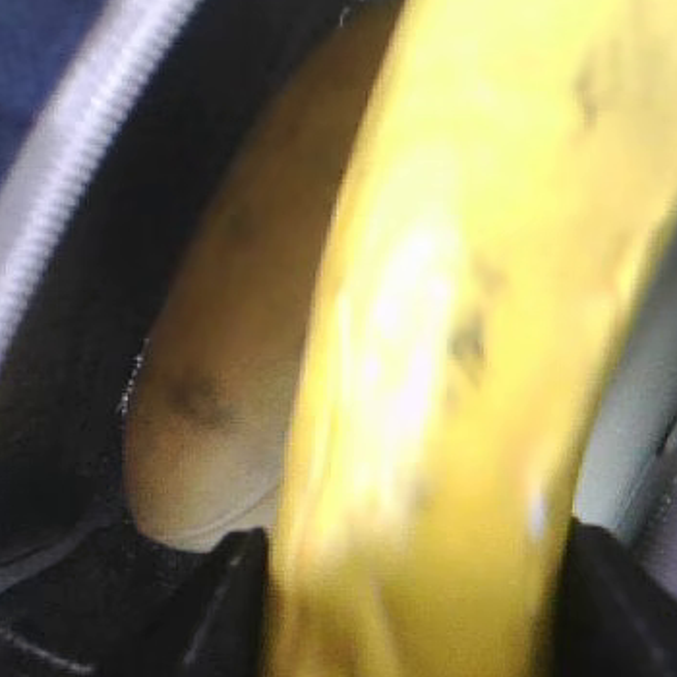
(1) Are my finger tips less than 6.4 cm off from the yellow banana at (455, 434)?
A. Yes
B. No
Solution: A. Yes
